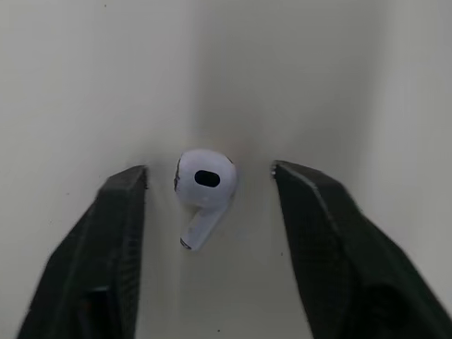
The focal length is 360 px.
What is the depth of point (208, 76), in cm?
9.6
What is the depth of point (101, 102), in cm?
9.9
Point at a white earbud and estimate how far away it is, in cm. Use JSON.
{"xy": [203, 184], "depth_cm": 9.8}
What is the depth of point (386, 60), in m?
0.10
